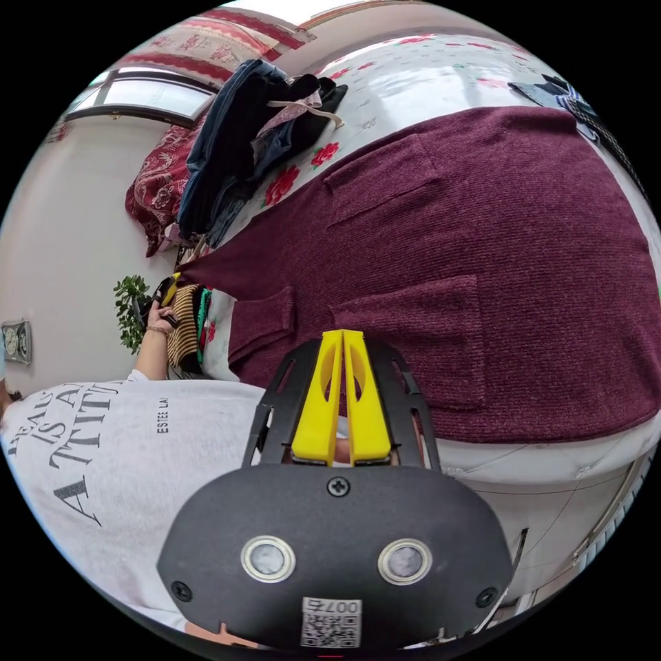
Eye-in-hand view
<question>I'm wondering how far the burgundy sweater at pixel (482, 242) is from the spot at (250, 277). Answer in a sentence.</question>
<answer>Between the spot at (250, 277) and the burgundy sweater at pixel (482, 242), the distance is 47.0 cm.</answer>
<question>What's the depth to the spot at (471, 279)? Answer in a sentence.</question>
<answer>The spot at (471, 279) appears at a camera distance of 16.7 cm.</answer>
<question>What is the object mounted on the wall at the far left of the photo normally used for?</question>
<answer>Telling the time</answer>
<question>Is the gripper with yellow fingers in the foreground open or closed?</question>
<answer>The gripper in the foreground appears to be closed, or very nearly so.</answer>
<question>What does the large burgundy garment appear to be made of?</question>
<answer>Knitted fabric</answer>
